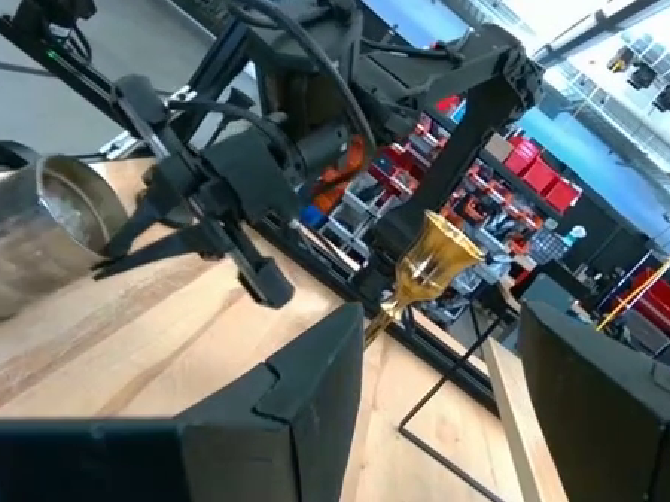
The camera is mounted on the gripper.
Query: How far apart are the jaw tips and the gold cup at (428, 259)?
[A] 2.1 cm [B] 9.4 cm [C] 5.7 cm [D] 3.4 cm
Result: [B] 9.4 cm
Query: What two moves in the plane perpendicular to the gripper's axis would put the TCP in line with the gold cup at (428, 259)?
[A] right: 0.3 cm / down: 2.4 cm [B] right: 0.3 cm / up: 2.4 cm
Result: [A] right: 0.3 cm / down: 2.4 cm
